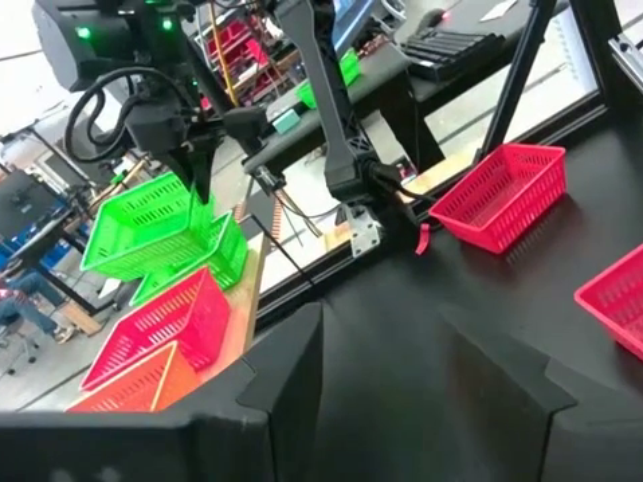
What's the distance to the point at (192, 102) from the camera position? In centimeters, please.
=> Around 46.3 cm
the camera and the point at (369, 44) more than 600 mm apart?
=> Yes
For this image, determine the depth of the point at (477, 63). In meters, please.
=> Around 0.897 m
